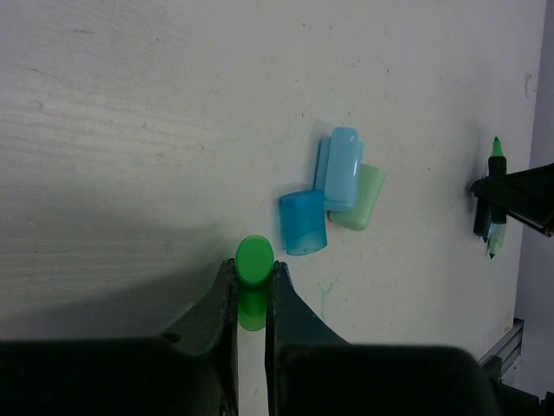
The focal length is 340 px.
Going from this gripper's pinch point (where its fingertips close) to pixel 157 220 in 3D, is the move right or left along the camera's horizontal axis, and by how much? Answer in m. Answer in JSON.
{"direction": "left", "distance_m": 0.040}

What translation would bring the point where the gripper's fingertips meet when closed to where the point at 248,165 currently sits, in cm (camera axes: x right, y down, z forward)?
(-0.8, -4.6, 1.1)

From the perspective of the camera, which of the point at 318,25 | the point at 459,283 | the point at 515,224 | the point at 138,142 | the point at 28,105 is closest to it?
the point at 28,105

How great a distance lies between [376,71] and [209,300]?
201 millimetres

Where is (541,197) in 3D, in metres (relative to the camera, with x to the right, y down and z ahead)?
(0.258, -0.013, 0.332)

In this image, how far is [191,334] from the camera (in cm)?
7.2

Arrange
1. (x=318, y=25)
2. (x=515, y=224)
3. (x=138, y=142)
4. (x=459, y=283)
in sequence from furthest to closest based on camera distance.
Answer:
(x=515, y=224) > (x=459, y=283) > (x=318, y=25) > (x=138, y=142)

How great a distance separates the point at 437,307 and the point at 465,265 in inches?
3.36

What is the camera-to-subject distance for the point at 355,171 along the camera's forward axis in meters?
0.185

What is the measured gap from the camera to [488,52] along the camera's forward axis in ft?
1.325

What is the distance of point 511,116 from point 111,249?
578 mm

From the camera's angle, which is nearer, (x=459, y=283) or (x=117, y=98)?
(x=117, y=98)

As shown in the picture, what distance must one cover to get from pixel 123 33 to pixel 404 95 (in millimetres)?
213

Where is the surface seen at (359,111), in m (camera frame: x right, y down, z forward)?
(0.051, -0.065, 0.221)

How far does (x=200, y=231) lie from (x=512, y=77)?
546 millimetres

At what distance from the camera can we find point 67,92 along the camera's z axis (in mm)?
106

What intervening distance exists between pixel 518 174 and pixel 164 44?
36.9 centimetres

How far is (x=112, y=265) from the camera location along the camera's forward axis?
0.120 m

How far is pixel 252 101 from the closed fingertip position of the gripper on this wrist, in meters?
0.076

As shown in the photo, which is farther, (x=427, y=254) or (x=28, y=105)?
(x=427, y=254)

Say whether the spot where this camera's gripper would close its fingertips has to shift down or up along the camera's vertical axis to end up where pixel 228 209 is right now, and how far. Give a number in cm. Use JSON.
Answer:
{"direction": "up", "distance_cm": 2.5}

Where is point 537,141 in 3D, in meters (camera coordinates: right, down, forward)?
(0.492, -0.133, 0.643)

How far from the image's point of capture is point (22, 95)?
98 millimetres

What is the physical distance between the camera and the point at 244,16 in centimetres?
15.1

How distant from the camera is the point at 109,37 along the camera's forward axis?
0.371 ft

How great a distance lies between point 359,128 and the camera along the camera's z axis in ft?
0.731

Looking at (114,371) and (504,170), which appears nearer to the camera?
(114,371)
